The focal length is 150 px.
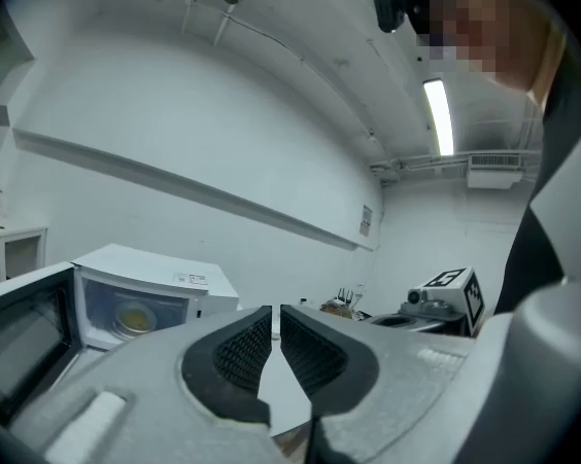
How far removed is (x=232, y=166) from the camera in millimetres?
1272

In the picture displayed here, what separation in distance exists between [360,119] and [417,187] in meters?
2.048

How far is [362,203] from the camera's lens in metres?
2.691

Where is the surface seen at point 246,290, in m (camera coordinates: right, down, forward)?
(-0.482, 0.659, 1.630)

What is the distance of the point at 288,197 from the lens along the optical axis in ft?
5.536

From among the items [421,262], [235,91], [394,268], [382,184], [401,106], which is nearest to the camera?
[235,91]

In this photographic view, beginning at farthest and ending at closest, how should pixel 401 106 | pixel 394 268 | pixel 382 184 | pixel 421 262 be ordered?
1. pixel 382 184
2. pixel 394 268
3. pixel 421 262
4. pixel 401 106

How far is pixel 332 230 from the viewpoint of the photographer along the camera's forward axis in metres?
2.209

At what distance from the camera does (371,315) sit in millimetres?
2960

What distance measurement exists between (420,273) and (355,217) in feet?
5.533

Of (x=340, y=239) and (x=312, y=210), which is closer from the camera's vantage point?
(x=312, y=210)

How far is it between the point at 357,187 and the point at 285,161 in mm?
1554

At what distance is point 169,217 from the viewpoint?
1106 millimetres

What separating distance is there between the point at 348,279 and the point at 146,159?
3336mm

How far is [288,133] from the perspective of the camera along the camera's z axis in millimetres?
1600

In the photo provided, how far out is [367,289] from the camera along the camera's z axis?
10.424ft

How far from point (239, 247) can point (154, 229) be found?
81.6 centimetres

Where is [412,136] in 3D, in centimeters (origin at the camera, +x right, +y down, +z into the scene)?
(200.6, -153.7, 194.7)

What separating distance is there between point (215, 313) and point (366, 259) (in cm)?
329.0

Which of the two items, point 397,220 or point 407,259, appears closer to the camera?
point 407,259

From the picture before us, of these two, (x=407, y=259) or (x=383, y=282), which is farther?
(x=383, y=282)

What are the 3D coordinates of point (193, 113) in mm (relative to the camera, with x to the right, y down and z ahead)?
(-816, -1022, 988)

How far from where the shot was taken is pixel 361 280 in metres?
3.088
